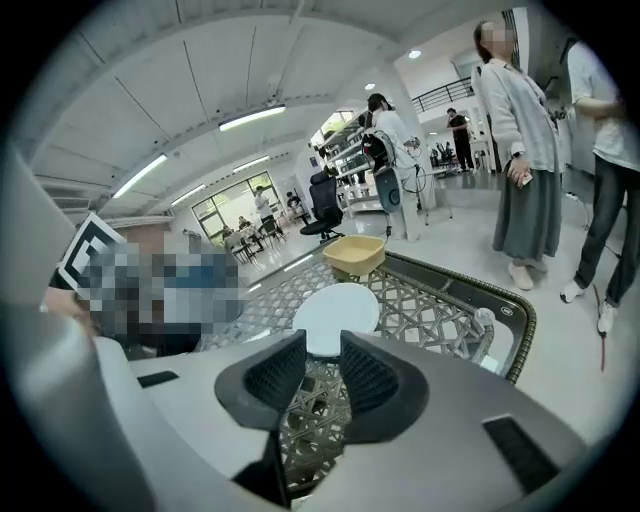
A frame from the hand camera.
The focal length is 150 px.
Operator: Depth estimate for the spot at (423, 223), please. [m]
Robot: 1.9 meters.
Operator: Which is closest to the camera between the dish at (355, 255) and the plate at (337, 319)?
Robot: The plate.
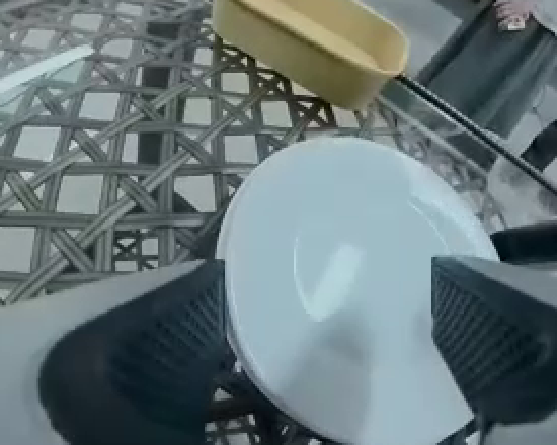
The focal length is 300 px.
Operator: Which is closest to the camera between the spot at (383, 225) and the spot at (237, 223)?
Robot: The spot at (237, 223).
